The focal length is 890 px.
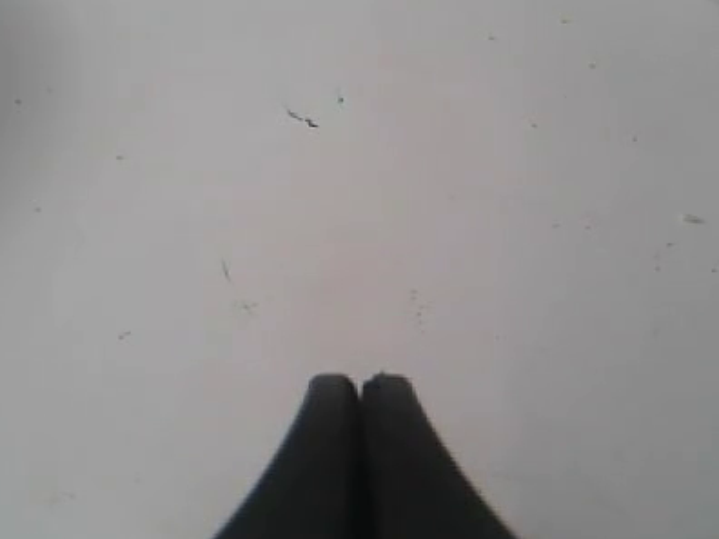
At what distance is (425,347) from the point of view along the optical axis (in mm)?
255

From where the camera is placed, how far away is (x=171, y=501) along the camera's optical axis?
230mm

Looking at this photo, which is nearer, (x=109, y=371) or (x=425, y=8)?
(x=109, y=371)

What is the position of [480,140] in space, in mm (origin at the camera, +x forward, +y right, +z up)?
(306, 42, 44)

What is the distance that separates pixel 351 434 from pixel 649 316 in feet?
0.596

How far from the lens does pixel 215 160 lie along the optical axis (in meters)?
0.303

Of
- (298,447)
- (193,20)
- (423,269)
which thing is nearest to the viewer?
(298,447)

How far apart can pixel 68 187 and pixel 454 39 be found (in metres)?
0.154

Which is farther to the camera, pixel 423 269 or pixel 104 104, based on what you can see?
pixel 104 104

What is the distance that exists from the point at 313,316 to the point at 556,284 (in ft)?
0.239

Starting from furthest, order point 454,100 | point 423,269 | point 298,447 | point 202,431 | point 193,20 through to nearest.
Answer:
point 193,20 → point 454,100 → point 423,269 → point 202,431 → point 298,447

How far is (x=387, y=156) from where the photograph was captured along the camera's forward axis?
30.2 centimetres

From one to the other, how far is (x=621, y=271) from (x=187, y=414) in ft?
0.436

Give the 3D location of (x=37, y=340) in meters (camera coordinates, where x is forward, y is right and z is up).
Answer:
(0.260, -0.093, -0.020)

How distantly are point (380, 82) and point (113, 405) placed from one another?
15.2cm

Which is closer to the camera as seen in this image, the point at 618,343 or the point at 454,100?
the point at 618,343

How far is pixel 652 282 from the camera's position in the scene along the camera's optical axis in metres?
0.267

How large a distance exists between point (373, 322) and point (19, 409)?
0.329 feet

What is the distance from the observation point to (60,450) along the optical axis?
0.239 m

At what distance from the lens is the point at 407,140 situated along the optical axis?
0.307 m

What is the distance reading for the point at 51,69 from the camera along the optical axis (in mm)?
335

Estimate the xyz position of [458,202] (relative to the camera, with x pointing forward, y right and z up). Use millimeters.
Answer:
(289, 32, 22)

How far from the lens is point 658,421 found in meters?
0.240
